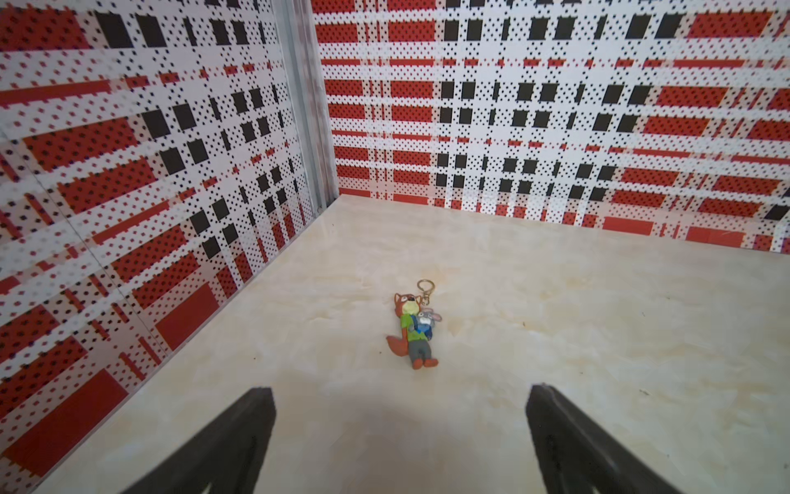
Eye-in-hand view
### If I wanted my jaws lined up with the fox keychain charm, how far would I slide sideways?
From here, 0.019 metres right.

### Along the approach axis only, how far from the fingertips to the fox keychain charm?
About 0.148 metres.

